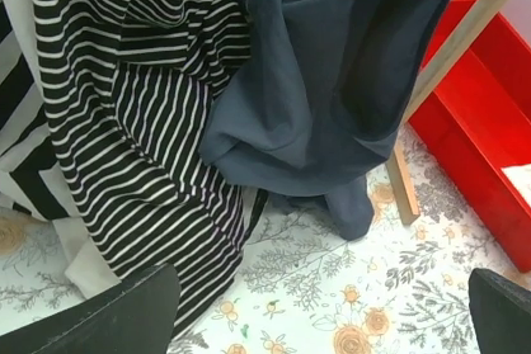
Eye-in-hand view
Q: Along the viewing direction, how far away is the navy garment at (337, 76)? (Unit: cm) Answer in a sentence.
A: Along the camera's viewing axis, the navy garment at (337, 76) is 40.7cm out.
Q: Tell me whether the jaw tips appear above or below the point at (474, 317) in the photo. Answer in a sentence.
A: The jaw tips appear above the point at (474, 317) in the photo.
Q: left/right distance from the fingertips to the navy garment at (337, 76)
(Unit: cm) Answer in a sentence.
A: To line the gripper up with the navy garment at (337, 76), it needs to move 0.8cm right.
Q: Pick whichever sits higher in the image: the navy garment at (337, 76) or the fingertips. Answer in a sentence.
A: The navy garment at (337, 76) is higher in the image.
